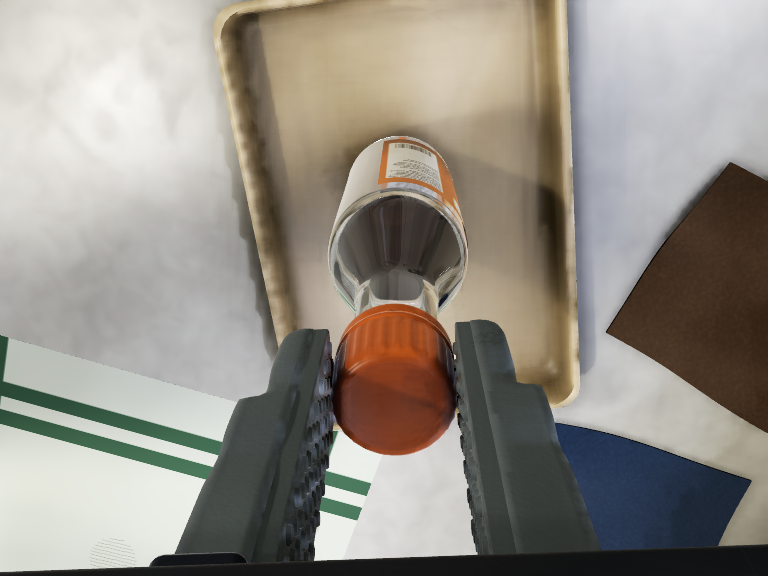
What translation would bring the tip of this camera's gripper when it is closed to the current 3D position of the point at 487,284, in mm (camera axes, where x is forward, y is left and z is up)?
(187, -48, 19)

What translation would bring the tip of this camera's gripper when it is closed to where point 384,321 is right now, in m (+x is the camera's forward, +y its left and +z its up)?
(-0.007, 0.002, 0.010)

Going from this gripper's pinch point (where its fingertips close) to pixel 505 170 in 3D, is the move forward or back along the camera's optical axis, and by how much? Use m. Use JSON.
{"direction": "forward", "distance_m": 0.166}

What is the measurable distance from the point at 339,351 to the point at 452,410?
29mm

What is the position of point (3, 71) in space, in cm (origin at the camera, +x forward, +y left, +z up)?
(32.2, 17.1, 9.7)

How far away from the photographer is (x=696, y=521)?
404 mm

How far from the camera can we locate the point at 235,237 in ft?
1.145

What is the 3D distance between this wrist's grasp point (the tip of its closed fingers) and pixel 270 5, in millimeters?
180

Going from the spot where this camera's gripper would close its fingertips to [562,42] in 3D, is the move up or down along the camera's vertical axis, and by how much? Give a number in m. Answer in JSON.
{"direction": "up", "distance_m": 0.114}

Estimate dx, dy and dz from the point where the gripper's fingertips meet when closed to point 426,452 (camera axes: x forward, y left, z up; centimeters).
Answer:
(23.0, -2.1, -7.3)

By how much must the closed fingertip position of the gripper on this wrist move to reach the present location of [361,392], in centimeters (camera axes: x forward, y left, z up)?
(-1.5, 0.7, -0.4)

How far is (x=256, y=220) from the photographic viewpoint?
12.36 inches

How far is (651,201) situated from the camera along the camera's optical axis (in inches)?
13.26

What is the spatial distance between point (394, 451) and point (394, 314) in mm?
30

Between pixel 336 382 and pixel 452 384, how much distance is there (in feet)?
0.079

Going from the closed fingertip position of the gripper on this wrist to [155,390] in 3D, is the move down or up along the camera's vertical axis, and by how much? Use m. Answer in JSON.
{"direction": "down", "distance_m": 0.038}

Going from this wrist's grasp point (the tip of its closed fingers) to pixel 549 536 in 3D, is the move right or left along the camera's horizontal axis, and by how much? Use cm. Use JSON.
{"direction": "right", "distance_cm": 1.9}

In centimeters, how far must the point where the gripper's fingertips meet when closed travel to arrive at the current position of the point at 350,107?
18.6

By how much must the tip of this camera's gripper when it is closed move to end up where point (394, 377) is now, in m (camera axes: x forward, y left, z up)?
(-0.016, 0.000, -0.001)

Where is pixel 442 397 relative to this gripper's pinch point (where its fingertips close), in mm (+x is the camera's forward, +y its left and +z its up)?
(-15, -10, -5)
